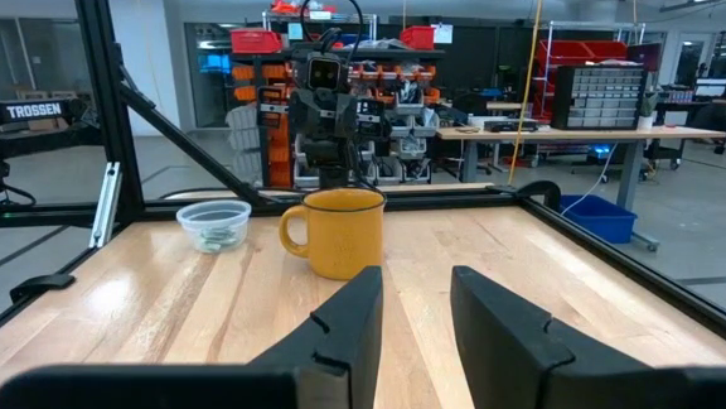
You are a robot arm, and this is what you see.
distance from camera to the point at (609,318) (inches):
16
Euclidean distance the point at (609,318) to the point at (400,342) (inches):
9
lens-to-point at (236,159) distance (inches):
108
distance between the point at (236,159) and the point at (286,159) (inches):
13
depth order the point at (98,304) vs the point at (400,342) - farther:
point at (98,304)
